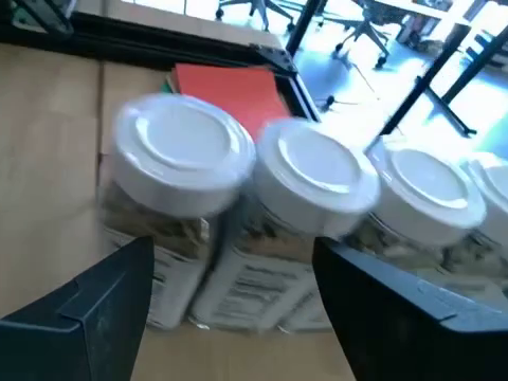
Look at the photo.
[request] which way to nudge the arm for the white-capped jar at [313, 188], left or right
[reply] right
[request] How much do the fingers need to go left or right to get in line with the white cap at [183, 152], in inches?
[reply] left by 0.6 inches
